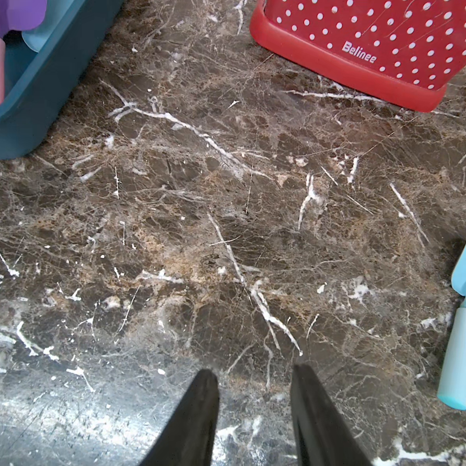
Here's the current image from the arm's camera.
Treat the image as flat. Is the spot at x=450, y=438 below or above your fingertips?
In the image, the spot at x=450, y=438 is below the fingertips.
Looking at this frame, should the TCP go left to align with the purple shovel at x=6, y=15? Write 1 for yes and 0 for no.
1
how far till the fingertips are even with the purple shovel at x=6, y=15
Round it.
0.27 m or so.
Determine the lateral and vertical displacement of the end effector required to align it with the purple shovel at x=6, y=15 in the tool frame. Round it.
You'd move 0.26 m left and 0.15 m up.
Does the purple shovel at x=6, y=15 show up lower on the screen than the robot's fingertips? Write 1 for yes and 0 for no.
0.
